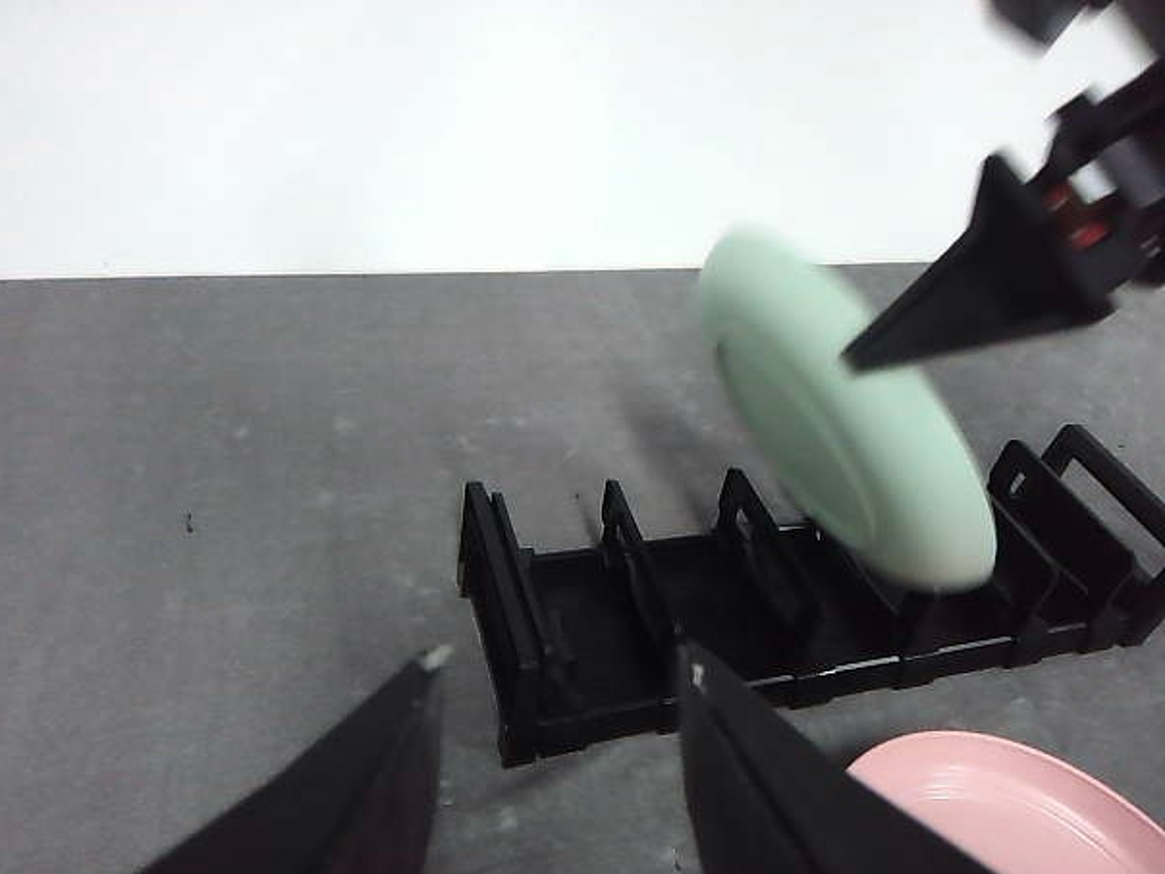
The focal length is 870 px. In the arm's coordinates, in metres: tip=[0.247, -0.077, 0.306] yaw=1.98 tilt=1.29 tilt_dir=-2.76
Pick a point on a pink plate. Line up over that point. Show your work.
Pink plate: pixel (1011, 820)
Where the gripper would land: below the image
Offset right in the image ≈ 0.250 m
Offset up in the image ≈ 0.161 m
Image right, in the arm's axes = (cos(yaw), sin(yaw)) = (cos(1.98), sin(1.98)) = (-0.398, 0.917)
Image up, in the arm's axes = (-sin(yaw), cos(yaw)) = (-0.917, -0.398)
Move = offset right × image right + offset up × image up = 0.250 × (-0.398, 0.917) + 0.161 × (-0.917, -0.398) = (-0.247, 0.165) m
New position = tip + move = (0.247, -0.077) + (-0.247, 0.165) = (0.000, 0.088) m
Length of the move = √((-0.247)² + 0.165²) = 0.297 m
Lined up before moving (within 0.02 m)? 0.297 ≥ 0.02, so no
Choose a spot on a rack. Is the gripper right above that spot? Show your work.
Rack: pixel (512, 645)
Where the gripper would land: below the image
Offset right in the image ≈ -0.001 m
Offset up in the image ≈ 0.184 m
Image right, in the arm's axes = (cos(yaw), sin(yaw)) = (cos(1.98), sin(1.98)) = (-0.398, 0.917)
Image up, in the arm's axes = (-sin(yaw), cos(yaw)) = (-0.917, -0.398)
Move = offset right × image right + offset up × image up = -0.001 × (-0.398, 0.917) + 0.184 × (-0.917, -0.398) = (-0.168, -0.074) m
New position = tip + move = (0.247, -0.077) + (-0.168, -0.074) = (0.079, -0.151) m
Length of the move = √((-0.168)² + (-0.074)²) = 0.184 m
Lined up (within 0.02 m)? 0.184 ≥ 0.02, so no
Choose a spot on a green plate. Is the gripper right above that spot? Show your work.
Green plate: pixel (849, 435)
Where the gripper would land: below the image
Offset right in the image ≈ 0.113 m
Offset up in the image ≈ 0.183 m
Image right, in the arm's axes = (cos(yaw), sin(yaw)) = (cos(1.98), sin(1.98)) = (-0.398, 0.917)
Image up, in the arm's axes = (-sin(yaw), cos(yaw)) = (-0.917, -0.398)
Move = offset right × image right + offset up × image up = 0.113 × (-0.398, 0.917) + 0.183 × (-0.917, -0.398) = (-0.213, 0.031) m
New position = tip + move = (0.247, -0.077) + (-0.213, 0.031) = (0.034, -0.046) m
Length of the move = √((-0.213)² + 0.031²) = 0.215 m
Lined up (within 0.02 m)? 0.215 ≥ 0.02, so no
